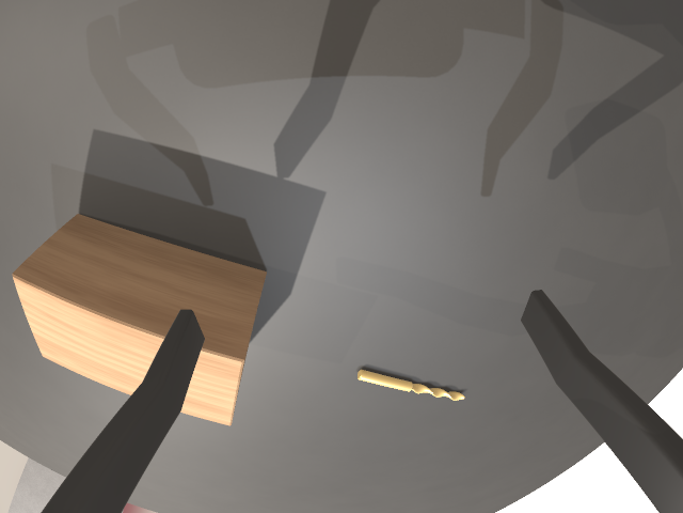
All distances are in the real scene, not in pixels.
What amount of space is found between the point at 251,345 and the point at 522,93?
160 millimetres

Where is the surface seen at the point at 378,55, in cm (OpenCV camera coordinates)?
(1.1, -6.2, 8.9)

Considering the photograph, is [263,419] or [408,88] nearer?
[408,88]

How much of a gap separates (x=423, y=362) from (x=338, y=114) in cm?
12.9

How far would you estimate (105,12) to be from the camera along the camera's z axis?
0.072 meters

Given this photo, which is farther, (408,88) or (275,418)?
(275,418)

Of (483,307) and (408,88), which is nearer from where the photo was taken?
(408,88)

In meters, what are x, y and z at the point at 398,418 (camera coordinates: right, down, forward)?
(0.037, 0.107, 0.199)

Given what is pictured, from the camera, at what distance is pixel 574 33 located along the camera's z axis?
0.078 meters

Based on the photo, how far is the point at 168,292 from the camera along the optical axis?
0.102 m

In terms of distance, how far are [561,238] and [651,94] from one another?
0.082 metres

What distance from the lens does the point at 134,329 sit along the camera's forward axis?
0.282ft

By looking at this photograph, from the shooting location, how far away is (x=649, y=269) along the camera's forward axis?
0.138 meters

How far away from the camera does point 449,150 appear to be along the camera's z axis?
10.6cm

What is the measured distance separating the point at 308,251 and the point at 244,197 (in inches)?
1.26

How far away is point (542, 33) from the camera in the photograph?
8.0 centimetres

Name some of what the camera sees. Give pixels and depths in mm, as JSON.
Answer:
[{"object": "block", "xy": [129, 306], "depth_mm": 91}]

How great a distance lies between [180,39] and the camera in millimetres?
82
